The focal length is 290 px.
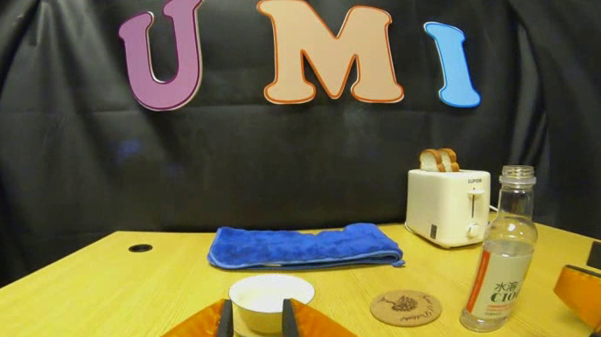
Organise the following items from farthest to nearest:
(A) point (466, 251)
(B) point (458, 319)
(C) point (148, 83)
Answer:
(C) point (148, 83) > (A) point (466, 251) > (B) point (458, 319)

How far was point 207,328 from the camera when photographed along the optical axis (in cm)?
9.9

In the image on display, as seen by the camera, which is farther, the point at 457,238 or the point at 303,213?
the point at 303,213

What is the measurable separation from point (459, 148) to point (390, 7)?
468mm

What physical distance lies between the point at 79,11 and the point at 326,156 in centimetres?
85.0

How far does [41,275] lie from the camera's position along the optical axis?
28.7 cm

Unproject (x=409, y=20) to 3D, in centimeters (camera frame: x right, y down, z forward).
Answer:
(31.7, -46.1, 62.9)

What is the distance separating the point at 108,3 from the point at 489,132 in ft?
3.836

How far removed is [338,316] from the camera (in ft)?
0.896

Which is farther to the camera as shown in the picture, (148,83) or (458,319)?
(148,83)

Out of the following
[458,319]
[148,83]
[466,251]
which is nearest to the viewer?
[458,319]

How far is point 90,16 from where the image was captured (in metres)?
0.509

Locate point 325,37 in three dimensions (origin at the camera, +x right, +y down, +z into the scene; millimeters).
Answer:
(71, -353, 601)

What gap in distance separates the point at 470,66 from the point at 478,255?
0.591 m

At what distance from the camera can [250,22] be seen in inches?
22.78

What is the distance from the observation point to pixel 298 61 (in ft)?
1.966

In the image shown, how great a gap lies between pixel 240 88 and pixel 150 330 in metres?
0.550

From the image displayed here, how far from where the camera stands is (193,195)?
60.8 cm

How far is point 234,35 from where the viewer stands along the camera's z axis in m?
0.577

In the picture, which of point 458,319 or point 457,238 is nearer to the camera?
point 458,319

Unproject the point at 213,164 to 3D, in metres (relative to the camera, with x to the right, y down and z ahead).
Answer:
(-0.196, -0.011, 0.606)

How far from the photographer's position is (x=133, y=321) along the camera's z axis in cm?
23.0

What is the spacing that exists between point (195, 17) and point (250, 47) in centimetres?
17.4
